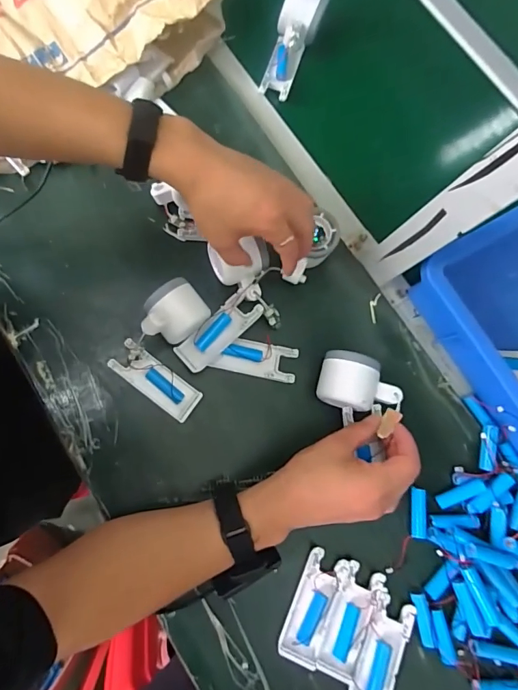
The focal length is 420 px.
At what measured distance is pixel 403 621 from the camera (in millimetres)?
478

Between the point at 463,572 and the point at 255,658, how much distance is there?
0.742ft

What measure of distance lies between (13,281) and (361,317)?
0.42m

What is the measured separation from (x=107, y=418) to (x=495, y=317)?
0.48 meters

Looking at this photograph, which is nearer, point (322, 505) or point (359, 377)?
point (322, 505)

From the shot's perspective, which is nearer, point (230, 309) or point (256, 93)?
point (230, 309)

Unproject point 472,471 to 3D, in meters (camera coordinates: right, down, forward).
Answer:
(0.225, 0.134, 0.519)

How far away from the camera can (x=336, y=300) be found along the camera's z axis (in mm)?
532

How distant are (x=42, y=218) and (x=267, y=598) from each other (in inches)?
19.49

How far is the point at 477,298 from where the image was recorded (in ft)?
1.86

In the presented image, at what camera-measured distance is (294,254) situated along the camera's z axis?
42.4 cm

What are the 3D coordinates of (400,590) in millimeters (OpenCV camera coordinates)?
(139, 255, 490)

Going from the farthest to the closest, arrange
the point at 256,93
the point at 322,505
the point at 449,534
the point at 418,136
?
the point at 418,136 → the point at 256,93 → the point at 449,534 → the point at 322,505

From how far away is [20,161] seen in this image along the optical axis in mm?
454

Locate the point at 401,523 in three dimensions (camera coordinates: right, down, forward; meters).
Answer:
(0.144, 0.189, 0.499)

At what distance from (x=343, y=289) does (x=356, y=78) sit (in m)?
0.43

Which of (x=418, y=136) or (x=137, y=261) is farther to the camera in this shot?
(x=418, y=136)

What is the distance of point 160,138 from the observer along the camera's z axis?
329 mm

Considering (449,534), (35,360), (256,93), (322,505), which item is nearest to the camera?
(322,505)

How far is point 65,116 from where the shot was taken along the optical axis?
0.30 metres

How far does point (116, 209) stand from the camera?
492 millimetres

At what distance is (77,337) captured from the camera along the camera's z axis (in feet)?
1.50

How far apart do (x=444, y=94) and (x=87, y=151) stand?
0.64m
